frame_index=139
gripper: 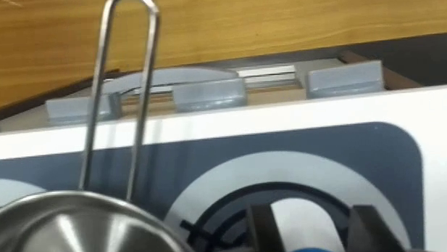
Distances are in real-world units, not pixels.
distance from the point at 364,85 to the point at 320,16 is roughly 45 cm
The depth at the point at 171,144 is 23 cm.
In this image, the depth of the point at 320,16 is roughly 69 cm.
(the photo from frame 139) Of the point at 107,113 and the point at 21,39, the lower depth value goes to the point at 107,113.
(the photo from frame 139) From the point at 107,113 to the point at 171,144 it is 6 cm.
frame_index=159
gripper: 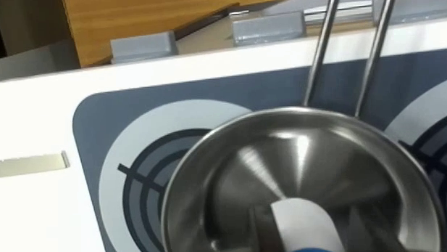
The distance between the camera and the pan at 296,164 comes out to 22 cm.
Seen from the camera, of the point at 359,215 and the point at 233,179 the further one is the point at 233,179.
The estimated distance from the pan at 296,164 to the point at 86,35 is 64 cm.
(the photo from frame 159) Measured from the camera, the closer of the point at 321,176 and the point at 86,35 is the point at 321,176.
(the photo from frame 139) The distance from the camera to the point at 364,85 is 26 cm.
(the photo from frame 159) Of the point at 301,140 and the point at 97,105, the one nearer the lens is the point at 301,140.
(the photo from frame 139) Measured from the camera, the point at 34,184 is 24 cm away.
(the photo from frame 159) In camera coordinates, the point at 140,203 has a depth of 27 cm.
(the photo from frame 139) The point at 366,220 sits 16 cm from the camera.
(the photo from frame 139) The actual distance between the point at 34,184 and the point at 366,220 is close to 15 cm.
